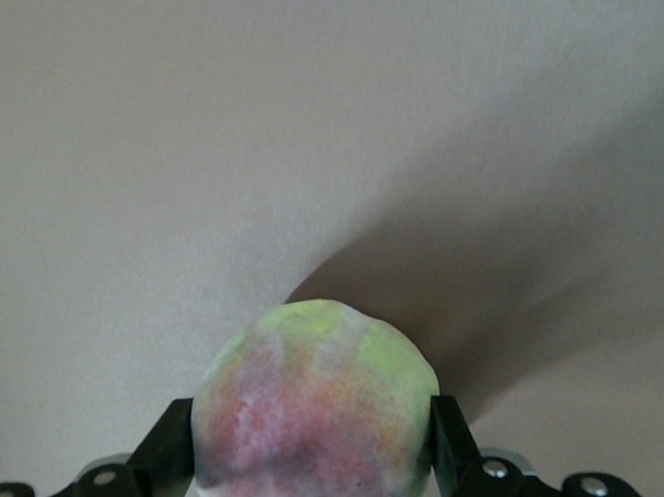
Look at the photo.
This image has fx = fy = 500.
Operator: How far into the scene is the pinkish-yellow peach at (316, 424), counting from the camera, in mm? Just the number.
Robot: 123
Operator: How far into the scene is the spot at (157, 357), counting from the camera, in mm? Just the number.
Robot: 210
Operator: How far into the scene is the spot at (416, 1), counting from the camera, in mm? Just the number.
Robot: 146
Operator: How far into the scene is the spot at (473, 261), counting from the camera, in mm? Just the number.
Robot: 160
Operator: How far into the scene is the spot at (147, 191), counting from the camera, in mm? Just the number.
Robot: 191
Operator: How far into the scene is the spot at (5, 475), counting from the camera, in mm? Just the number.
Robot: 261
